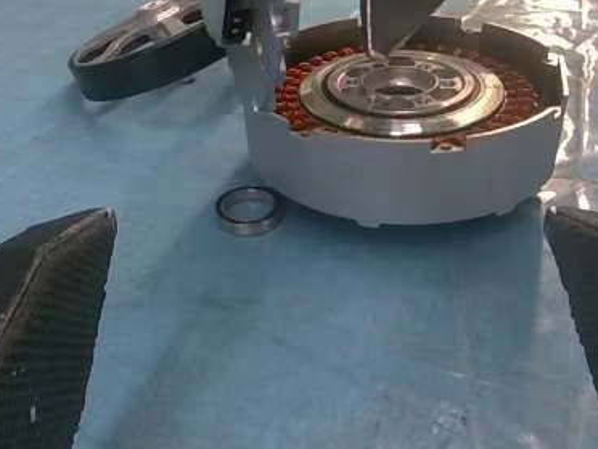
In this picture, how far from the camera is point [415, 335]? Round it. The depth is 15 centimetres.
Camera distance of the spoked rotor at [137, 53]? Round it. The depth is 22 centimetres.
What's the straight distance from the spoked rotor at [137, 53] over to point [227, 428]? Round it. Just about 14 centimetres.
